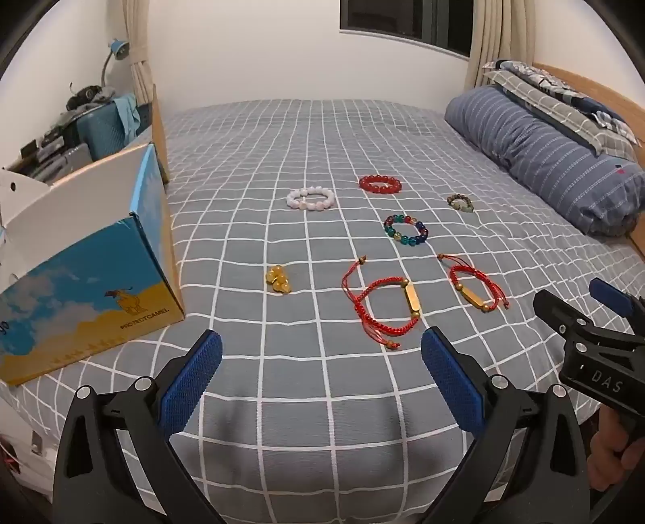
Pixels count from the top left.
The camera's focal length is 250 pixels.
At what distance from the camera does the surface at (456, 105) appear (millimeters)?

The depth is 800 mm.

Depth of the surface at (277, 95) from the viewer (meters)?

Approximately 0.98 m.

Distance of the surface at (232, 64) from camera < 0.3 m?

No

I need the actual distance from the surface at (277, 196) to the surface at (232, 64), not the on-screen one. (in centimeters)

Close to 103 cm.

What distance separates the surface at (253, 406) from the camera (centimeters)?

About 15 cm from the camera.

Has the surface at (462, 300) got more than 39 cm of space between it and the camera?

No

